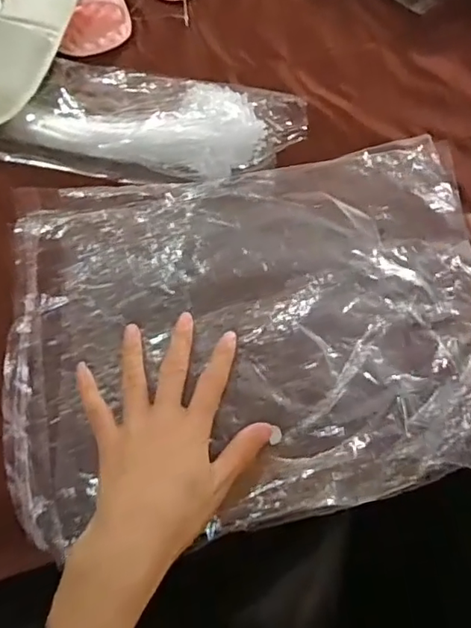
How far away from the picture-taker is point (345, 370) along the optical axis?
1.428 feet

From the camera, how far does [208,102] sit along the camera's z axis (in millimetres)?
511

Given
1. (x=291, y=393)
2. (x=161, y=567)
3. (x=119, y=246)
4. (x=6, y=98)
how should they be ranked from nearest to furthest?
(x=161, y=567)
(x=291, y=393)
(x=119, y=246)
(x=6, y=98)

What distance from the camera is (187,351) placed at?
448 millimetres

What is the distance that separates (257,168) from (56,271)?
7.59 inches

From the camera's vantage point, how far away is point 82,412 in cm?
43.6

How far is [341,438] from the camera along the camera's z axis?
0.420 metres

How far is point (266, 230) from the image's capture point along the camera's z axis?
0.482 meters

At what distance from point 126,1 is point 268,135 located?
286mm

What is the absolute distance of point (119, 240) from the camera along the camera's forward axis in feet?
1.597

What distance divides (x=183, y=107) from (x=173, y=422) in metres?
0.291

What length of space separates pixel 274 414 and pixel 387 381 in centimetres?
8.9

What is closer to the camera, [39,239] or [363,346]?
[363,346]

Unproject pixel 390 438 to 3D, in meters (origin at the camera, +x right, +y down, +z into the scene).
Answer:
(0.113, 0.089, 0.414)

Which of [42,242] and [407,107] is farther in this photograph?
[407,107]

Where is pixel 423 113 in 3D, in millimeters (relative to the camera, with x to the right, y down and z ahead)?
(202, -215, 569)

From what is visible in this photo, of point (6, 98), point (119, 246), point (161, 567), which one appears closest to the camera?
point (161, 567)

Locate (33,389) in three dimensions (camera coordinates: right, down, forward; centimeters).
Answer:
(-14.9, 5.4, 44.8)

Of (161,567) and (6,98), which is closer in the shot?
(161,567)

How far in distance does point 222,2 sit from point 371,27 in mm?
182

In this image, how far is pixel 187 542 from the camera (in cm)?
36.6

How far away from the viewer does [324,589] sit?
0.637 m

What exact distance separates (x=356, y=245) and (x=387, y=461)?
0.174 metres
